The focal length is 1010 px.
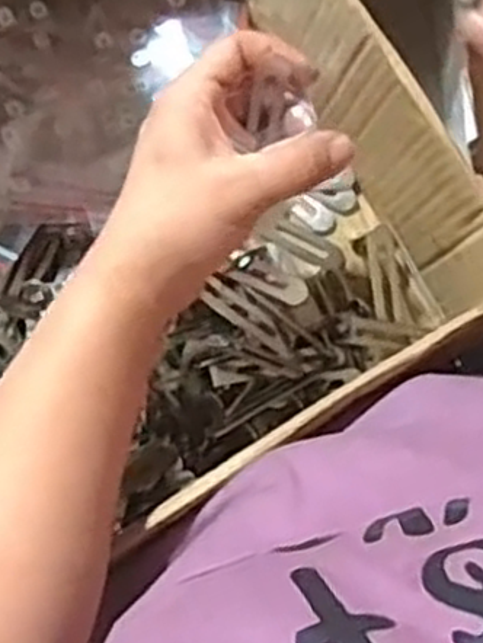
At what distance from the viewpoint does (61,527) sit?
0.390m

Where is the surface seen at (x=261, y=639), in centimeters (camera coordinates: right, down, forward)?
(0.5, 8.5, 28.0)

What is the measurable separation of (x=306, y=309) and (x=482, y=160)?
0.440ft

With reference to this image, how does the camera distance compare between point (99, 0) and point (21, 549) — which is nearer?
point (21, 549)

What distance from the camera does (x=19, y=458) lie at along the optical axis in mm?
384

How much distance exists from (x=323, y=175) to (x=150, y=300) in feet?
0.292

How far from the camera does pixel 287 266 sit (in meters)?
0.573

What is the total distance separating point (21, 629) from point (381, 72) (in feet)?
0.955

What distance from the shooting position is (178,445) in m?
0.529

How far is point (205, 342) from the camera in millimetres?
536

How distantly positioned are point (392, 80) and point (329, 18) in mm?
49

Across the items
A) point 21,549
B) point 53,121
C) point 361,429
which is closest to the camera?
point 21,549

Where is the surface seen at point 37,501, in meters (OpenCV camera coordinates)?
(-0.078, 0.068, 0.384)

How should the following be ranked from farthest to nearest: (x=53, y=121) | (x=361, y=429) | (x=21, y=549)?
(x=53, y=121) → (x=361, y=429) → (x=21, y=549)

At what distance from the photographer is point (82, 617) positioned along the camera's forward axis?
403 mm

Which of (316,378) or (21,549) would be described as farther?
(316,378)

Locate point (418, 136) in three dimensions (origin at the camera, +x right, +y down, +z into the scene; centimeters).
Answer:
(8.3, -8.8, 47.8)

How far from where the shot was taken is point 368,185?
1.876ft

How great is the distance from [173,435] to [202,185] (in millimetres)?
171

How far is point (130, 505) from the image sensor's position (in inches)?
20.00

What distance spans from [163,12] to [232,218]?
20.6cm

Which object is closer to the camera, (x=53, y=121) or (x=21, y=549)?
(x=21, y=549)

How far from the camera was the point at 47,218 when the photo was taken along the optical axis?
19.75 inches
